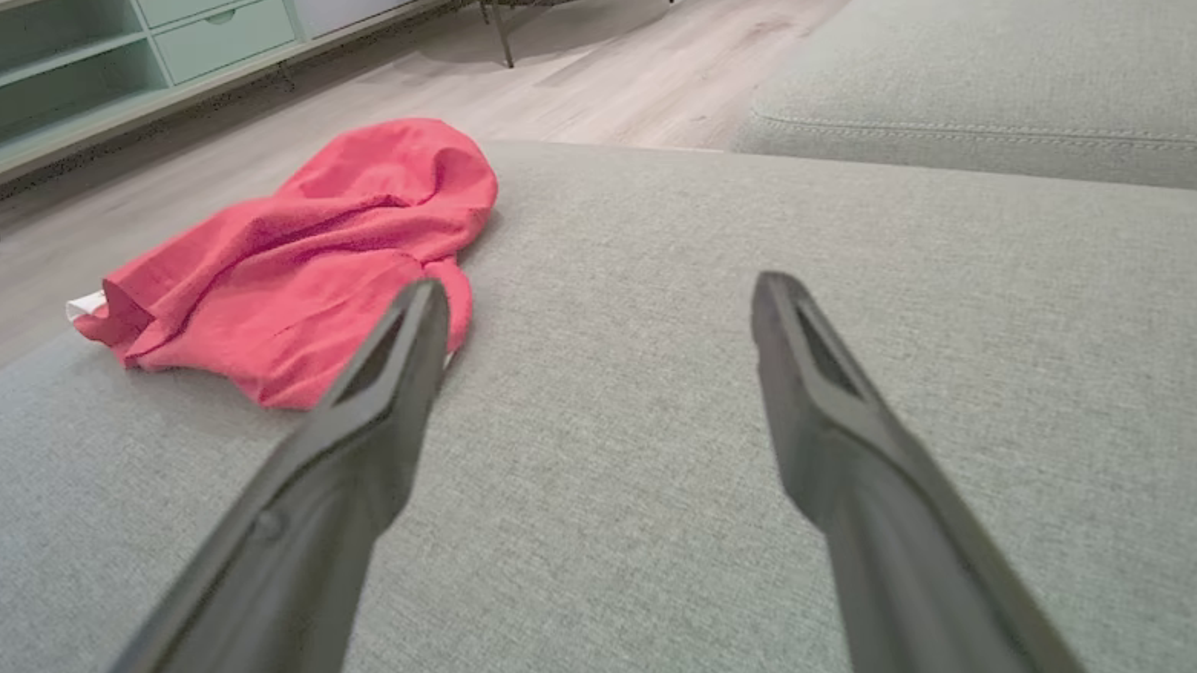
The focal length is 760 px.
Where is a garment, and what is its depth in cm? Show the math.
Pixel: (298, 264)
Endpoints: (190, 368), (497, 182)
Span in pixels = sqrt((497 - 190)^2 + (368 - 182)^2) = 359 px
Actual span: about 17.7 cm
Distance = focal length * actual span / span in pixels = 760 * 17.7 / 359 = 37.5 cm
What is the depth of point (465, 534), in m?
0.231
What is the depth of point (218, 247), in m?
0.345
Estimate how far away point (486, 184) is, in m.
0.419
